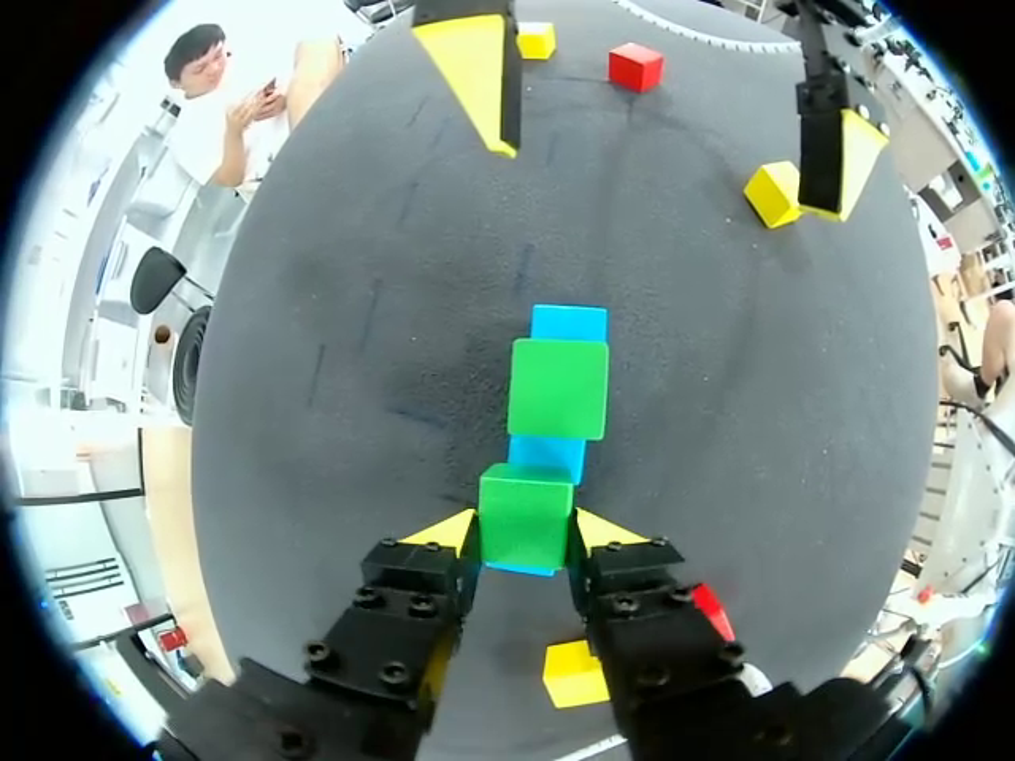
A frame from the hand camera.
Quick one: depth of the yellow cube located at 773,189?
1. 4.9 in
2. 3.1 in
1. 4.9 in
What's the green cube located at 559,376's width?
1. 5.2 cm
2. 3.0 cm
2. 3.0 cm
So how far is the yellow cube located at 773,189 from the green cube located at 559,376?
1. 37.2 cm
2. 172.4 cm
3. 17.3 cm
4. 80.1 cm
3. 17.3 cm
